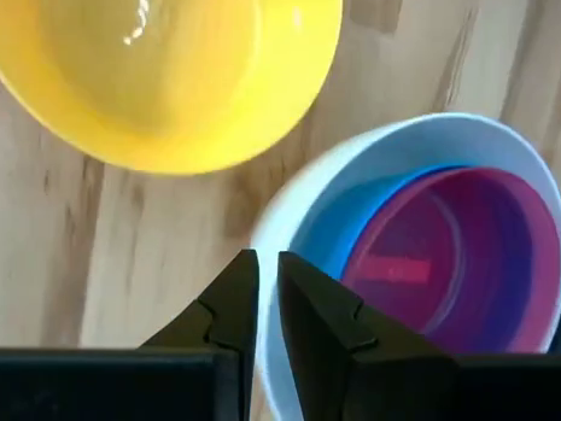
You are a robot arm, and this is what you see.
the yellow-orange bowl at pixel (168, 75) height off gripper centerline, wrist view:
Up 0.052m
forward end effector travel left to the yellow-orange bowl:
0.084m
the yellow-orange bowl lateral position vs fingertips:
Left 0.040m
